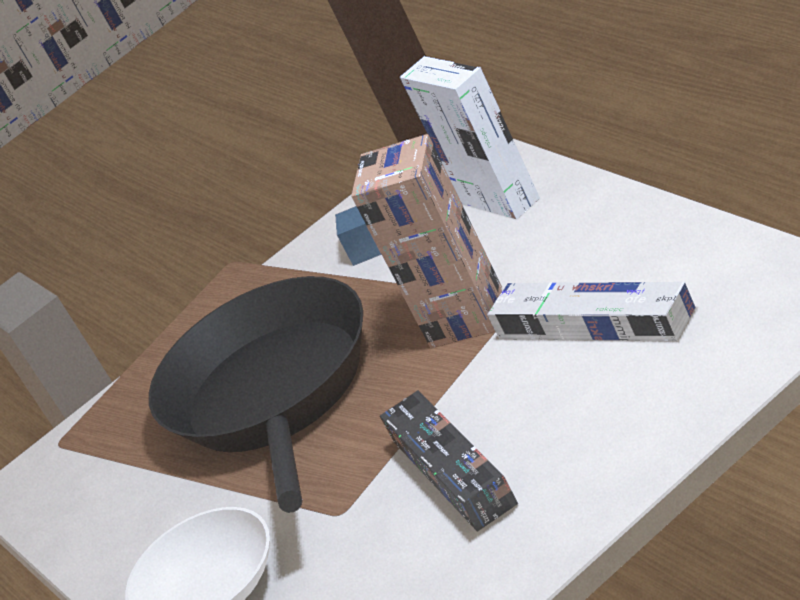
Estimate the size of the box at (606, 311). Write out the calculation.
Real span ≈ 20.1 cm
Opposite edges: (489, 311), (692, 311)
Span in pixels = 692 - 489 = 203 px
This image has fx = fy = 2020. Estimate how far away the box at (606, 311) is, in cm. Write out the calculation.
Distance from the camera = focal length * real span / span in pixels = 2020 * 20.1 / 203 = 200.0 cm
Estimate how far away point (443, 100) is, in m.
2.064
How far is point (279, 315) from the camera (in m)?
2.133
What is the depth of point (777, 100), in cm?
370.3
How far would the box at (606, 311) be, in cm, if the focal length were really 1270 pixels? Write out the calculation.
Distance from the camera = focal length * real span / span in pixels = 1270 * 20.1 / 203 = 125.7 cm
